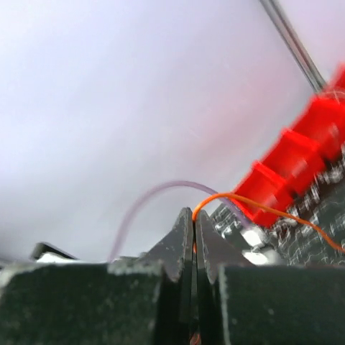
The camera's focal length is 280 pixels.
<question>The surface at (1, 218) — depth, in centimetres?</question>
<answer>It's about 79 centimetres away.</answer>
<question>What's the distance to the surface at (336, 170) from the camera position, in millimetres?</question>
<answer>The depth is 667 millimetres.</answer>
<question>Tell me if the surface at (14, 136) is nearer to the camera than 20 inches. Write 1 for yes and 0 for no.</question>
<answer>0</answer>
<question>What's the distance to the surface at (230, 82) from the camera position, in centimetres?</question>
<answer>Looks like 81 centimetres.</answer>
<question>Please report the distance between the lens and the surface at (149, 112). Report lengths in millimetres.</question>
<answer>The depth is 782 millimetres.</answer>
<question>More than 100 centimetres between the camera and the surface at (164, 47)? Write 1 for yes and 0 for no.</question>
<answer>0</answer>
